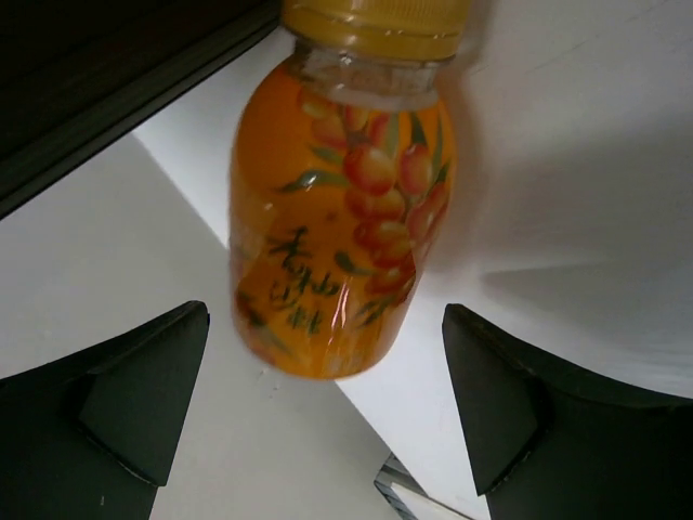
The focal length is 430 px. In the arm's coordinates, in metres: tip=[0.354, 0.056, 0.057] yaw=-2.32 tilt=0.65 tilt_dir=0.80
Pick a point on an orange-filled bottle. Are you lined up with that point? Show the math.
Orange-filled bottle: pixel (341, 217)
Going straight down, the gripper lands at: (323, 311)
Error right in the picture: about 0.013 m
Error up in the picture: about 0.057 m
Picture right, in the arm's axes = (cos(yaw), sin(yaw)) = (cos(-2.32), sin(-2.32)) = (-0.681, -0.732)
Picture up, in the arm's axes = (-sin(yaw), cos(yaw)) = (0.732, -0.681)
Move = error right * picture right + error up * picture up = 0.013 * (-0.681, -0.732) + 0.057 * (0.732, -0.681) = (0.033, -0.048) m
Goal = tip + move = (0.354, 0.056) + (0.033, -0.048) = (0.387, 0.008) m
Length of the move = sqrt(0.033^2 + (-0.048)^2) = 0.058 m
Lined up (within 0.02 m)? 0.058 >= 0.02, so no
